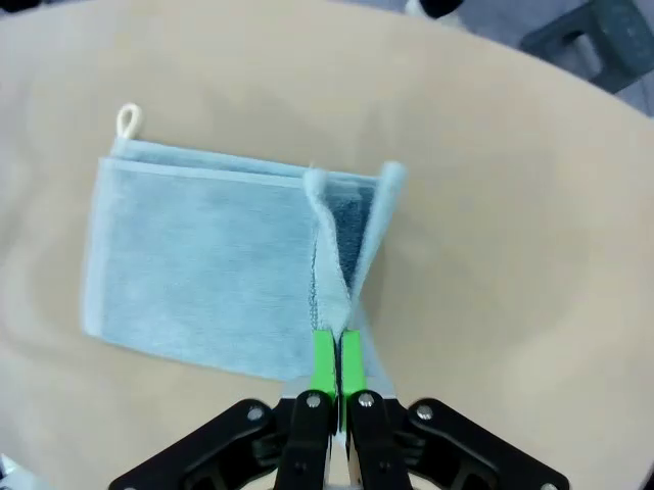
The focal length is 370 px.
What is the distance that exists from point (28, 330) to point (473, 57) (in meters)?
0.514

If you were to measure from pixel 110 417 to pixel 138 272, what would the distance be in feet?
0.540

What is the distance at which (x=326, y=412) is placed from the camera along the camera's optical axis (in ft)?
0.318

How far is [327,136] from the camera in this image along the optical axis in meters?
0.277

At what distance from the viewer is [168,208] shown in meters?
0.283

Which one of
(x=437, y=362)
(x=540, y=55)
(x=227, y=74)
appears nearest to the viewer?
(x=227, y=74)

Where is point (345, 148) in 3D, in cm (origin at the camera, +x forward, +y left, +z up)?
(27.7, -1.3, 8.0)

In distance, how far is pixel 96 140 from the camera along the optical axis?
0.911 ft

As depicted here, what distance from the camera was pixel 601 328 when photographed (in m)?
0.290

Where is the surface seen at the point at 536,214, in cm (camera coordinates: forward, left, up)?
(28.1, -17.8, 3.2)

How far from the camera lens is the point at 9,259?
0.956ft

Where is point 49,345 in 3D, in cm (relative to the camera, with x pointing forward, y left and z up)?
(30.0, 29.2, -9.7)

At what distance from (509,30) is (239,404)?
1487 millimetres

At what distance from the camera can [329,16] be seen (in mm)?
265

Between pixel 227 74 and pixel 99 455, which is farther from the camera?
pixel 99 455

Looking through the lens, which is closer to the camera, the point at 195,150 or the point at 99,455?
the point at 195,150

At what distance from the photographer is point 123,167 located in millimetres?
280

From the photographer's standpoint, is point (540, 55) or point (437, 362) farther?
point (540, 55)

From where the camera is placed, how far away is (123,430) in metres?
0.308

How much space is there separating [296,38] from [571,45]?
134.1 centimetres

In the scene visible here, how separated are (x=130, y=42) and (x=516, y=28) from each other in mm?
1368

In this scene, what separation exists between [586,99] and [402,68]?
185mm

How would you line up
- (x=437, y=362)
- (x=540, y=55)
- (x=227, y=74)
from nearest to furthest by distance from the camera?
(x=227, y=74)
(x=437, y=362)
(x=540, y=55)
